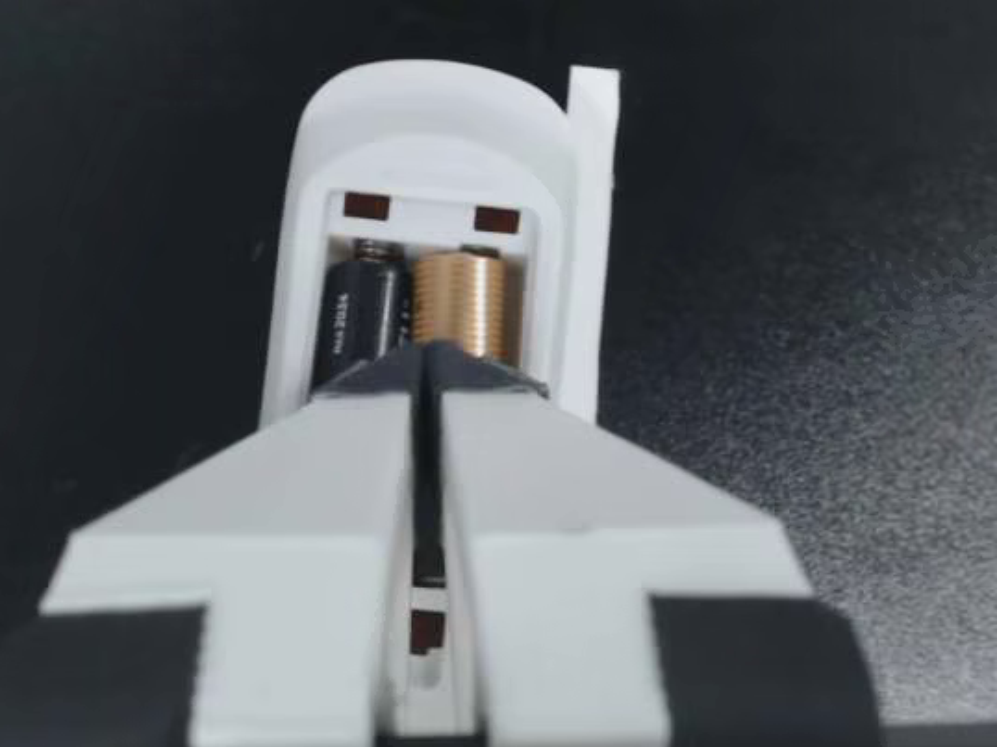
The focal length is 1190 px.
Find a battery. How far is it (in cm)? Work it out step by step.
Position in the image: (369, 288)
Endpoints: (321, 310), (408, 320)
Apparent size = √((408 − 321)² + (320 − 310)²) = 88 px
True size ≈ 1.4 cm
Depth = focal length × true size ÷ apparent size = 1190 × 1.4 ÷ 88 = 18.9 cm
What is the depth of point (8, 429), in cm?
21.4
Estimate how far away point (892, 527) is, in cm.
21.5
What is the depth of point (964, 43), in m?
0.24
